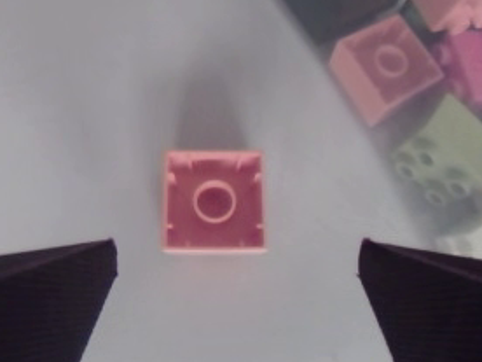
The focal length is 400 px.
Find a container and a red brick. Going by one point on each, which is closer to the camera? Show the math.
Container: at (102, 46), depth ≈ 16.0 cm
Red brick: at (213, 201), depth ≈ 12.3 cm
Compare the depths: 12.3 < 16.0
Closer to the camera: red brick
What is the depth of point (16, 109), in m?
0.148
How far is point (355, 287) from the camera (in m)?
0.136
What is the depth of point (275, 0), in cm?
17.3
